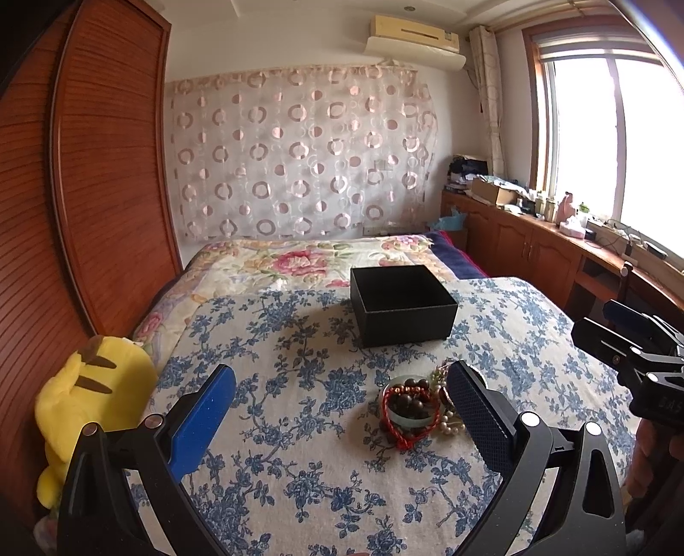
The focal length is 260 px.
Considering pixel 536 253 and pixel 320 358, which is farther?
pixel 536 253

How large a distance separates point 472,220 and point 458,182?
432 mm

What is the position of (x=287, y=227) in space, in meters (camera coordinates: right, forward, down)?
(-0.463, 2.178, -0.543)

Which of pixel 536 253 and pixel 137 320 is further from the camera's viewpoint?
pixel 536 253

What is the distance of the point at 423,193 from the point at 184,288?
2.021 metres

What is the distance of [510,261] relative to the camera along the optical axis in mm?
1494

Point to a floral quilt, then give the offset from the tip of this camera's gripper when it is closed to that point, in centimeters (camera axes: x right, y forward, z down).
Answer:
[299, 261], offset (-21.3, 118.8, -18.7)

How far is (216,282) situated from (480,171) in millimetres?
2187

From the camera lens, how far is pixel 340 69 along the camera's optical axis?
5.168 feet

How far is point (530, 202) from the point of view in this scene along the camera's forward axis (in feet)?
4.901

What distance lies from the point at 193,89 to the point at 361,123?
1.478 m

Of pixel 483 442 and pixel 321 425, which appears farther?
pixel 321 425

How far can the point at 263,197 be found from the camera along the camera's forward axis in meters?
2.014

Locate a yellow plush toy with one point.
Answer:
(85, 410)

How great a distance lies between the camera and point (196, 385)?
274mm

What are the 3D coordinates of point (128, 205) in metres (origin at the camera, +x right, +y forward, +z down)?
(-0.848, 0.752, -0.342)

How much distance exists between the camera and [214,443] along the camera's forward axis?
0.209 metres

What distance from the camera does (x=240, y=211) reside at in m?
2.034

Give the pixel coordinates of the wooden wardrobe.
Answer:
[85,171]

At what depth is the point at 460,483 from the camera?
171mm
